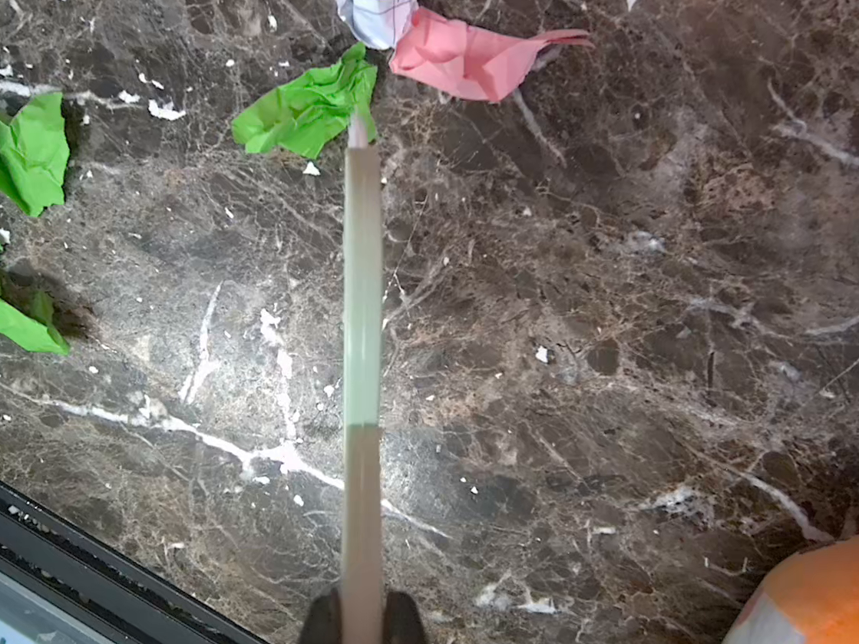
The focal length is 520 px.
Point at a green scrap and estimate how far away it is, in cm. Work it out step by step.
Pixel: (297, 117)
Opposite edges: (253, 153), (374, 87)
Size in the image = √((374 − 253)² + (153 − 87)²) = 138 px
Actual size ≈ 6.5 cm
Distance from the camera = focal length × actual size / size in the image = 520 × 6.5 / 138 = 24.5 cm
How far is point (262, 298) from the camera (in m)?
0.29
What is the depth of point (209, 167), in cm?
27.9
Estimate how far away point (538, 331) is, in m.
0.26
